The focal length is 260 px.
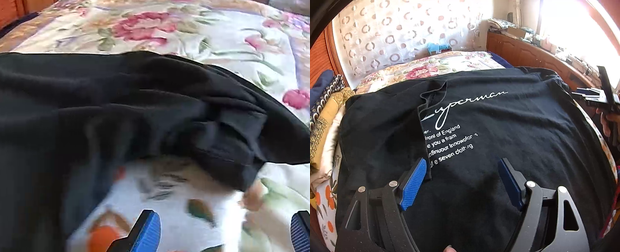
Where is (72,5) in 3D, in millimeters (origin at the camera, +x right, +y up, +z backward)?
(-428, 571, -1146)

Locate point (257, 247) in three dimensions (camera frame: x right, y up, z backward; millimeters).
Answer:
(148, -185, -350)

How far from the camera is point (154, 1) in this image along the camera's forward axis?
1120 mm

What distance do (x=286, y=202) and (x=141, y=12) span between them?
2.926 ft

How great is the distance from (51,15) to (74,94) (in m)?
1.04

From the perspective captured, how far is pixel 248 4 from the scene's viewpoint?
1051 millimetres

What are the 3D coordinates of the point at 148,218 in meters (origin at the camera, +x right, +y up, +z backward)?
(-0.004, -0.037, -0.105)

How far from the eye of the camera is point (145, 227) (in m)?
0.10

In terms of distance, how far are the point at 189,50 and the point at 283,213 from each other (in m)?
0.52

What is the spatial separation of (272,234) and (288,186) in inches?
4.03

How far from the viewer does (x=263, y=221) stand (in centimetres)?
37.6

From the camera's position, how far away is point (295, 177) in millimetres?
428

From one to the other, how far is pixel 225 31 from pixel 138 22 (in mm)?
312

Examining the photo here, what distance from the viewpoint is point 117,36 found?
842 millimetres

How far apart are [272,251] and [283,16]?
0.98 m

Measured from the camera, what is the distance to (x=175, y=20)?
0.91m

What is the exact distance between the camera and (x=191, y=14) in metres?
0.94

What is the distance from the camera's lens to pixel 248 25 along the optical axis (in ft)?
2.87
